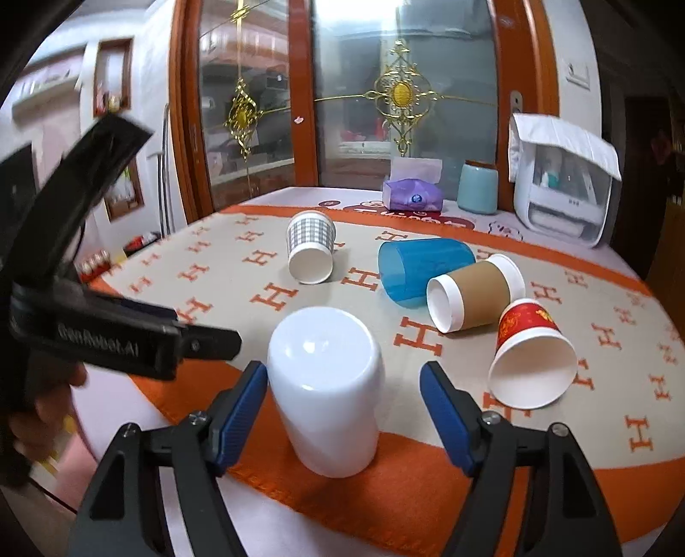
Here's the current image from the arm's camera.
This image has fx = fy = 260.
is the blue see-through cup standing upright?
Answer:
no, it's on its side
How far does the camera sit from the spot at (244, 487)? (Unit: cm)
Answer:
About 12.4 cm
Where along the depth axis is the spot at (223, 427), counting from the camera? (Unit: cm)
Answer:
About 7.3 cm
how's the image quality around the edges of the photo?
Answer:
the view looks curved and wide-angle, with dark corners at the edges.
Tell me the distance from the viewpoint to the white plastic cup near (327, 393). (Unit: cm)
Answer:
About 9.2 cm
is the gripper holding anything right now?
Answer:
it doesn't look like it's gripping anything, the jaws are open with a white cup-like object between or just beyond them.
